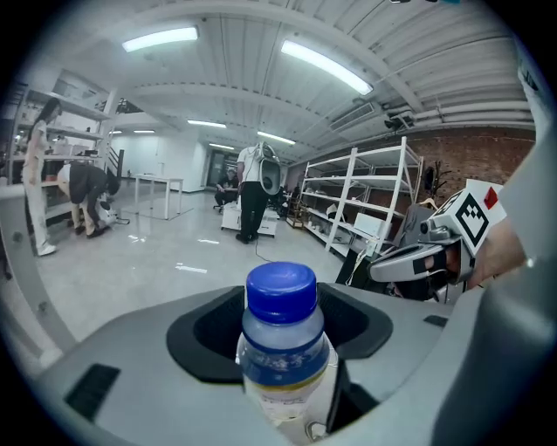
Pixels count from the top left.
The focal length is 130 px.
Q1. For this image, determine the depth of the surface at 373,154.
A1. 1.662 metres

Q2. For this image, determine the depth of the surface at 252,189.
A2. 1.660 metres

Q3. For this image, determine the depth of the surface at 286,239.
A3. 2.632 metres

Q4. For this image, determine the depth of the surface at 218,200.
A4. 3.252 metres

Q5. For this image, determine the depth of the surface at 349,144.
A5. 2.893 metres

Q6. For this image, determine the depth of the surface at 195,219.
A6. 2.462 metres

